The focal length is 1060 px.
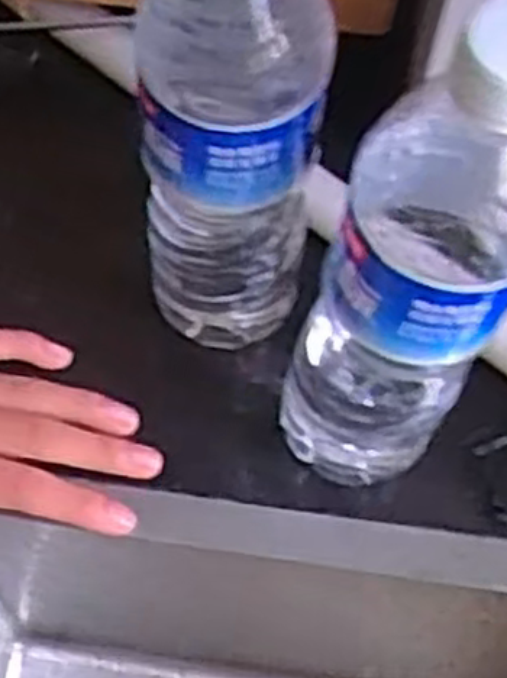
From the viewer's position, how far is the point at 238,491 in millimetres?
456

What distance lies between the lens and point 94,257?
1.998 ft

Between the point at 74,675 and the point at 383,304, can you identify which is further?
the point at 74,675

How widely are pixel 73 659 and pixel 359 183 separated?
0.353m

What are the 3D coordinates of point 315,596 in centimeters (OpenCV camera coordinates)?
(2.9, 11.8, 48.1)

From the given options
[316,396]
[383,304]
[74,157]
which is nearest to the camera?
[383,304]

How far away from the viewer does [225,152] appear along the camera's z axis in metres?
0.358

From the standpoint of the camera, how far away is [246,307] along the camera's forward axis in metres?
0.470

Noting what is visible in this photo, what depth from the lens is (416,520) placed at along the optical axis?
1.512 feet

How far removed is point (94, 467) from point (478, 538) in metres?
0.167

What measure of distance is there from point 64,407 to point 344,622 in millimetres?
179

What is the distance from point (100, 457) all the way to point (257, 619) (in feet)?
0.463

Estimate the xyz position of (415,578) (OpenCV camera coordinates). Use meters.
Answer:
(0.069, 0.102, 0.446)

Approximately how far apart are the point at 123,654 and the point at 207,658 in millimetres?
49

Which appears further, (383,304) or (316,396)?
(316,396)

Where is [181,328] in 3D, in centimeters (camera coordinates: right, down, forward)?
(-3.2, -0.4, 48.3)

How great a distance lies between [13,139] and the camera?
0.570 meters

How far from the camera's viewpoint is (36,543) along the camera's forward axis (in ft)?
1.542

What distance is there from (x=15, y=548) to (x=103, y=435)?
0.254 ft

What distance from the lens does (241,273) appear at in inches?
17.81

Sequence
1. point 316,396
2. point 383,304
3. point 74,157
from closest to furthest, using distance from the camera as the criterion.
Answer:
1. point 383,304
2. point 316,396
3. point 74,157

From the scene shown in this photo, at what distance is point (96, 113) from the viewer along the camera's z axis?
56.3 cm
